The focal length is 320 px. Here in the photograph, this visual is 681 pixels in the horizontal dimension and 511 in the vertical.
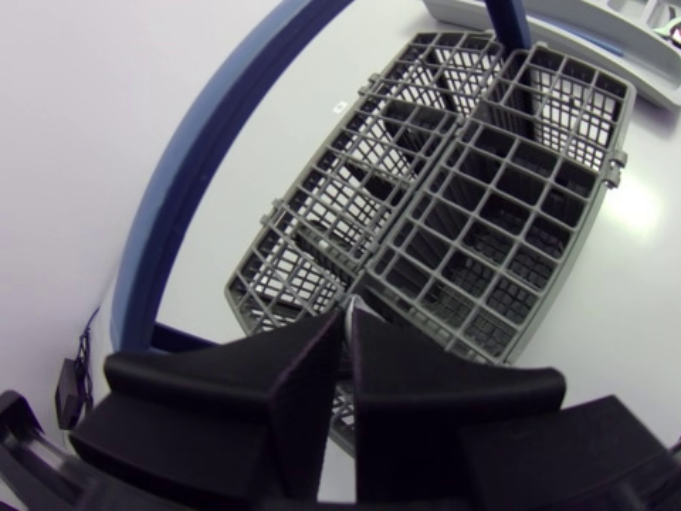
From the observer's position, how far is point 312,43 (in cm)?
47.4

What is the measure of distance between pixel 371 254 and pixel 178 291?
0.39 m

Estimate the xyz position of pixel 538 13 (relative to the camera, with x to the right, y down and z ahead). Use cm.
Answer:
(23.4, -28.8, 24.8)

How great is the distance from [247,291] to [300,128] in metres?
0.29

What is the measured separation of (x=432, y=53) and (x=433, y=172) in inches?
3.63

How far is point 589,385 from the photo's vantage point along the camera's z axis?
0.16 m

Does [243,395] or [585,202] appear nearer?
[243,395]

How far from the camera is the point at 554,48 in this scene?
0.696ft

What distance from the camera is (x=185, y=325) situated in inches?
15.67

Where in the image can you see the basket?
(491,226)

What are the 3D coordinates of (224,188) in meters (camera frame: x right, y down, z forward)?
(-0.171, -0.097, 0.445)

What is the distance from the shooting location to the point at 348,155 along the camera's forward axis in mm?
168

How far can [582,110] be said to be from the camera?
4.23 inches

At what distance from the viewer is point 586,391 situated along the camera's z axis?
0.16m

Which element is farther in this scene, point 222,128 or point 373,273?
point 373,273

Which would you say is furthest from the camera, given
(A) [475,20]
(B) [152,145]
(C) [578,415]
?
(B) [152,145]

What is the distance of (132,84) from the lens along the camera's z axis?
1.360 feet

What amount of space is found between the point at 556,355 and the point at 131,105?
26.45 inches
